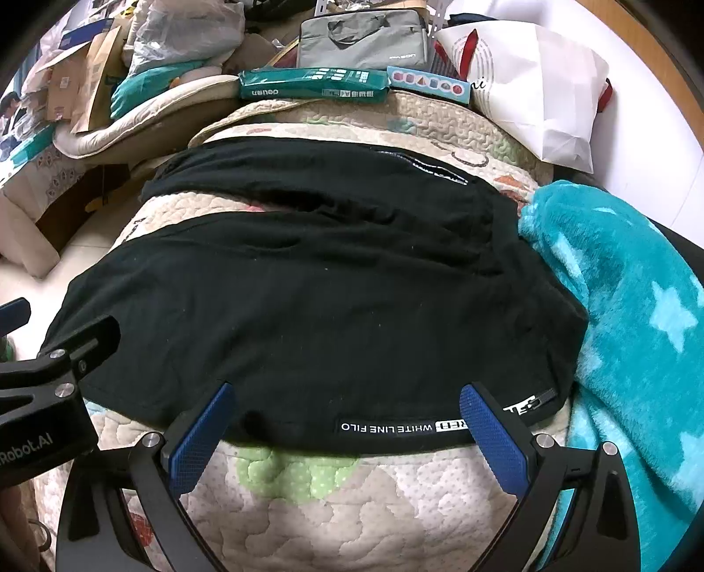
Input: Find the distance between the surface at 139,230 and the camera. (Unit: mm) Roughly is fine. Spell it out.
Output: two hundred twenty-eight millimetres
Input: Find the distance between the surface at 342,200 and the camera. (Unit: mm) Roughly is fine. Spell it out.
Output: two hundred thirty millimetres
Input: Find the distance between the surface at 183,447 and the camera. (Unit: mm) Roughly is fine. Spell it out.
Output: sixty-two millimetres
Input: Find the distance between the surface at 464,264 and the camera. (Unit: mm) Roughly is fine. Spell it out.
Output: two hundred thirty-five millimetres
Input: Find the distance between the surface at 533,408 and the camera. (Unit: mm) Roughly is fine. Spell it out.
Output: one hundred forty-five millimetres
Input: Find the distance between the surface at 268,438 and the camera. (Unit: mm) Roughly is fine. Spell it out.
Output: one hundred thirty-one millimetres
Input: The surface at 429,86 — depth, in mm? Roughly is fine. Spell it out.
Output: four hundred seventy-one millimetres
